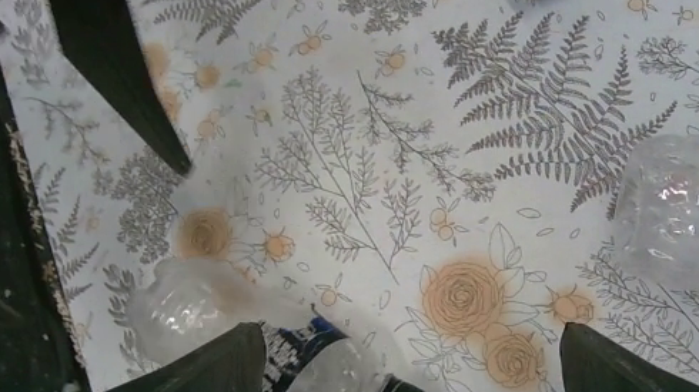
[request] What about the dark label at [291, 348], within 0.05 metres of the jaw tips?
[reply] No.
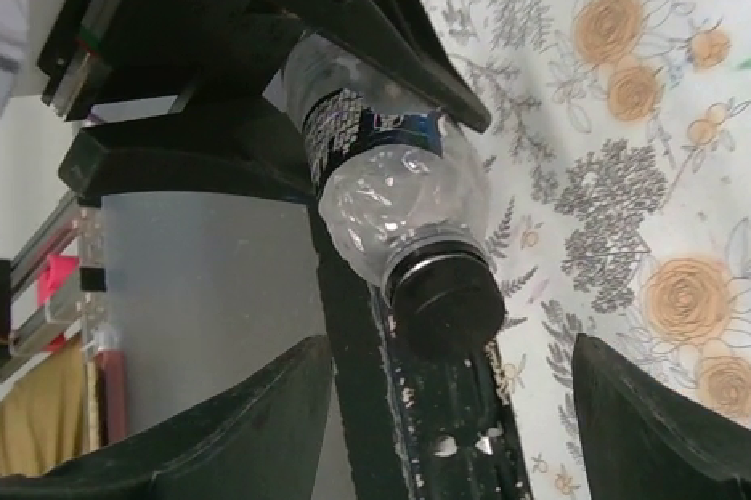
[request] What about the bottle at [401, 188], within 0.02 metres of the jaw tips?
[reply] No.
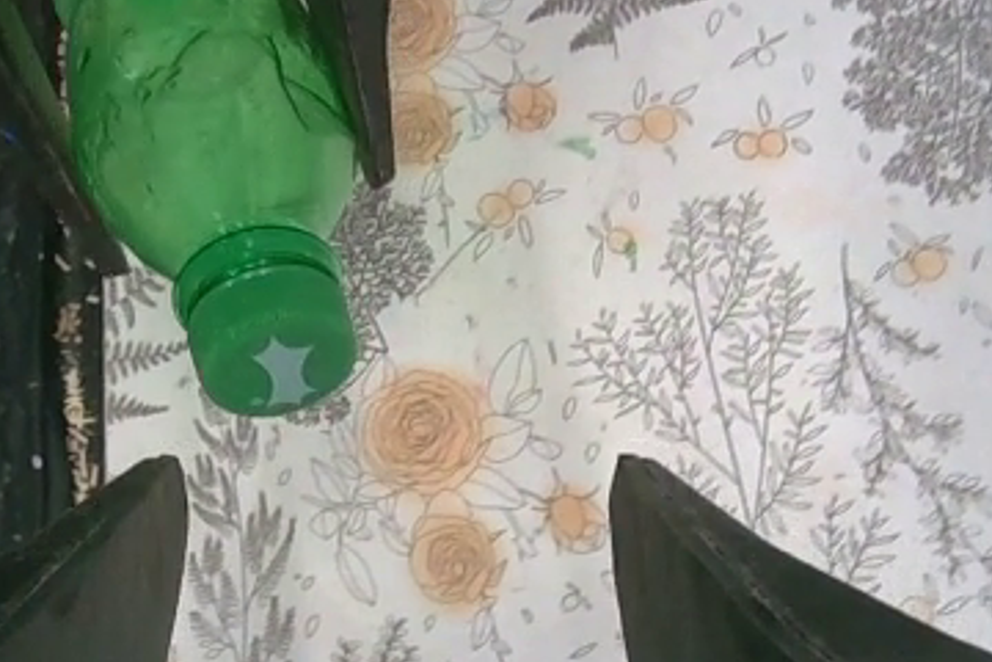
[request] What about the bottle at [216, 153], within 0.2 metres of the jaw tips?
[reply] Yes.
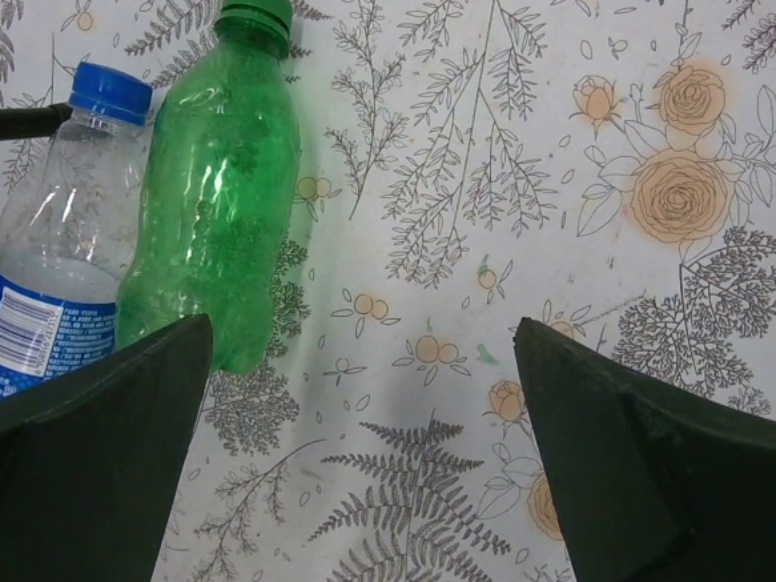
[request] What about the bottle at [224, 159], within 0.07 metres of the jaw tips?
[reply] No.
